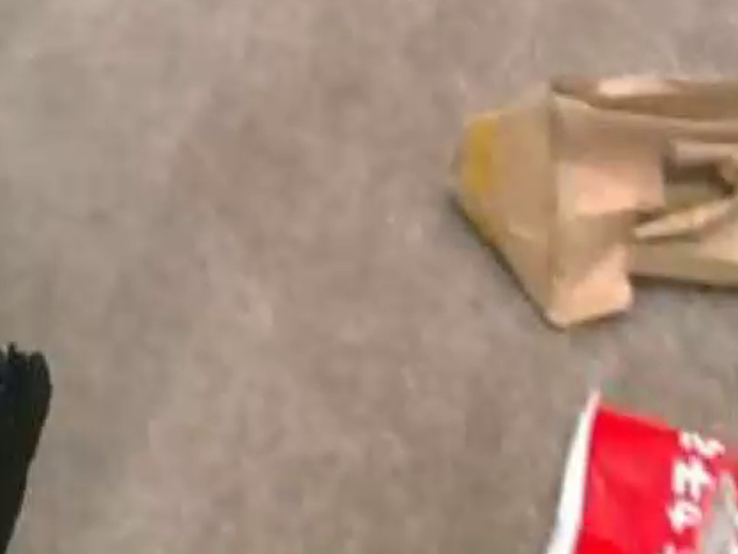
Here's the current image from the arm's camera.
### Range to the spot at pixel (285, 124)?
19.2 inches

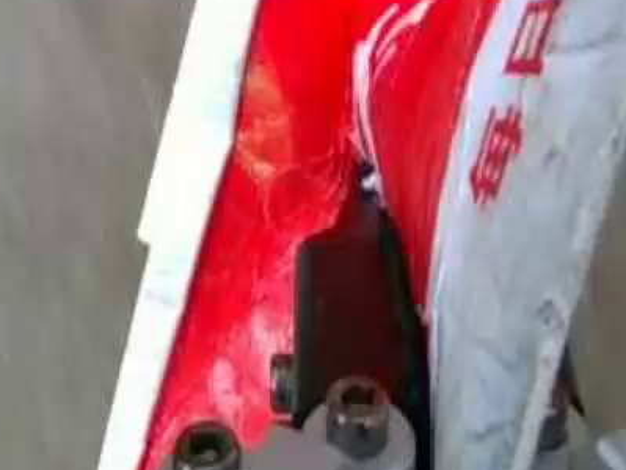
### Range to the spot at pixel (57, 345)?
9.2 inches

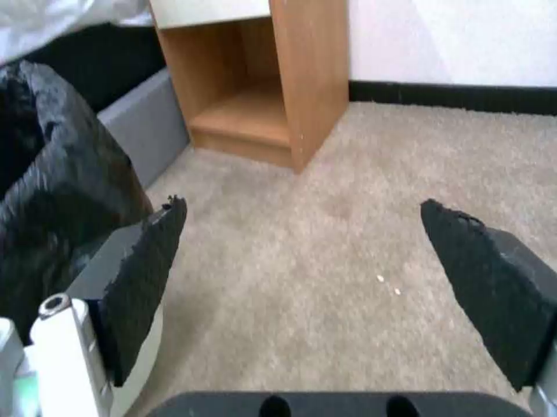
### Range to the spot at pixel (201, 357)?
17.4 inches

